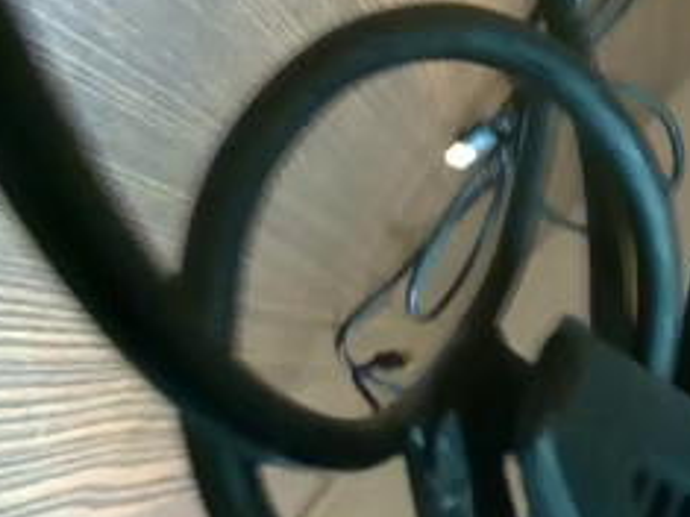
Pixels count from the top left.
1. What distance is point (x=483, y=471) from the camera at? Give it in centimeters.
10.2 cm
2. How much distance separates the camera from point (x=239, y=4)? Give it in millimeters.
265 mm
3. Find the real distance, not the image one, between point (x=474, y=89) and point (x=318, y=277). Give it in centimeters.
11.7 cm
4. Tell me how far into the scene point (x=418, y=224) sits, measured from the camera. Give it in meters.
0.543 m
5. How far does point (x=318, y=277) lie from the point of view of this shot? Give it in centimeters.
47.0 cm
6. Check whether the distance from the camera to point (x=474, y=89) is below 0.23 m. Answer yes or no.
no
